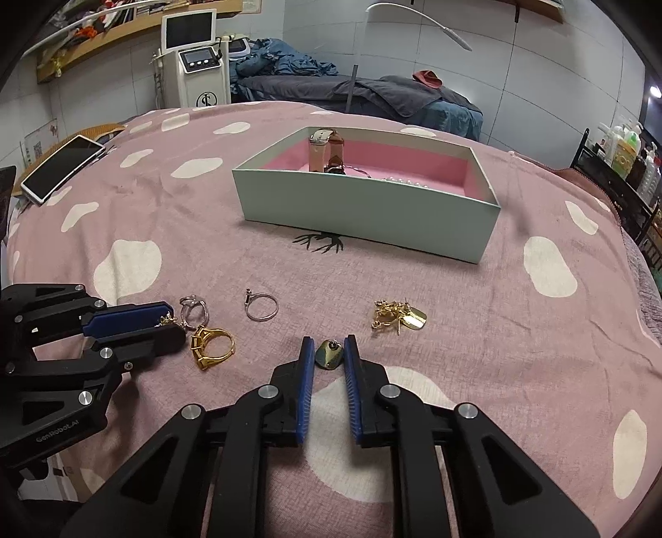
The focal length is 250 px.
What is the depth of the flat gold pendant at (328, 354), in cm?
12.1
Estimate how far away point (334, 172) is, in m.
0.25
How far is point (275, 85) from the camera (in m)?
1.15
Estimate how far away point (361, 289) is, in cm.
15.1
